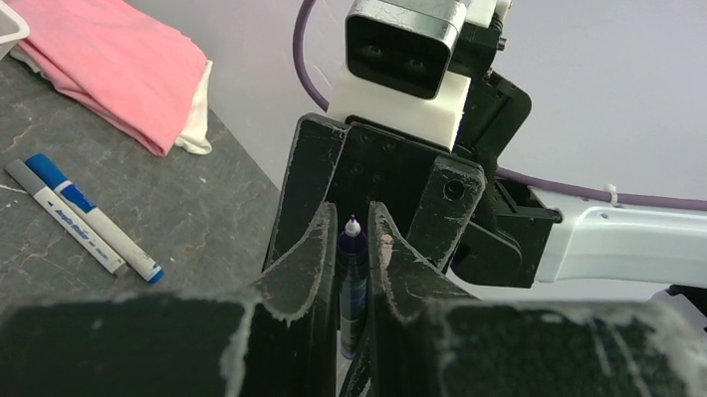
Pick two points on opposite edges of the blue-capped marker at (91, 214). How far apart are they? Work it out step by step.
Actual size ≈ 14.3 cm
Edges: (32, 157), (159, 280)
Size in the image = √((159 - 32)² + (280 - 157)²) = 177 px
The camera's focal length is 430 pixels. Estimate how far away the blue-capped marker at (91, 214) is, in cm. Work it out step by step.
Distance = focal length × actual size / size in the image = 430 × 14.3 / 177 = 34.7 cm
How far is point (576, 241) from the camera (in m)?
0.282
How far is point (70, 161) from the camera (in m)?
0.389
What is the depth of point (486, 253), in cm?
25.8
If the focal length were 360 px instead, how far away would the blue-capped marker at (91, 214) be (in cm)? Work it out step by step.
Distance = focal length × actual size / size in the image = 360 × 14.3 / 177 = 29.1 cm
